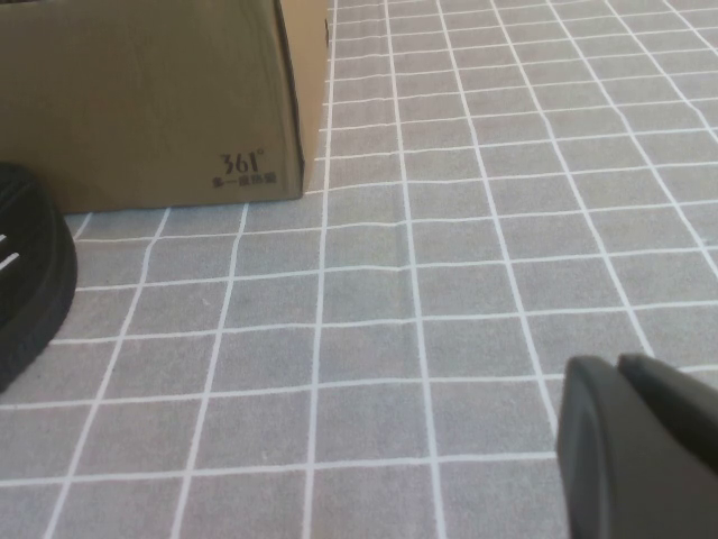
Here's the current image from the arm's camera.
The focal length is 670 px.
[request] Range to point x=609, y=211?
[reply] 37.7 cm from the camera.
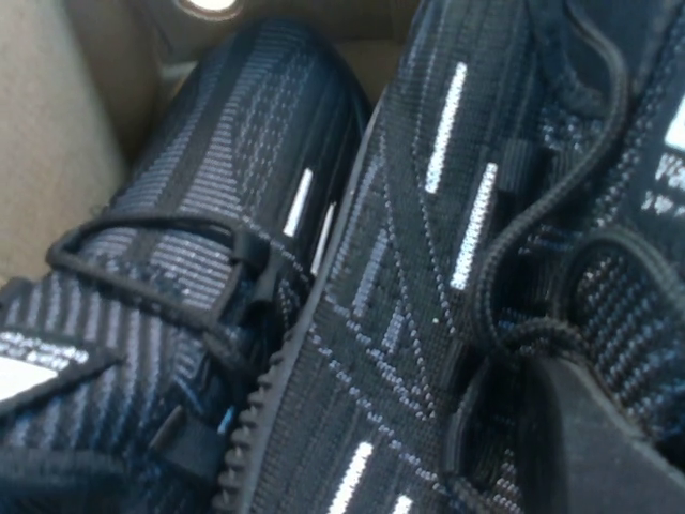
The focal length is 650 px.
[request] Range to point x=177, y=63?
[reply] 28.8 cm from the camera.
